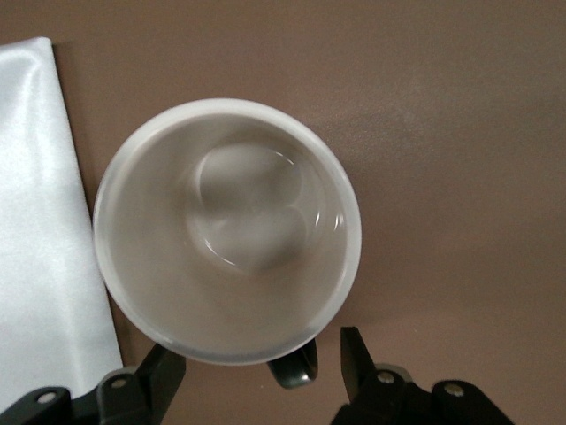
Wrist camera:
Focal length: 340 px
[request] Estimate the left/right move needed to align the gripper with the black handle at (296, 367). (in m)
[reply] That's 0.016 m to the right.
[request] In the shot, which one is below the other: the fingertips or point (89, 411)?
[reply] Point (89, 411) appears below the fingertips in the shot.
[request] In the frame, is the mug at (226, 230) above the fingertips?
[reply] Yes.
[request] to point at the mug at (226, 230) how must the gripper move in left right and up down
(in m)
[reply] About 0.024 m to the left and 0.044 m up.
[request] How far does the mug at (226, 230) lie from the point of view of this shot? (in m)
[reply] Depth: 0.208 m.
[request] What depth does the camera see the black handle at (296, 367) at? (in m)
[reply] It's about 0.158 m away.
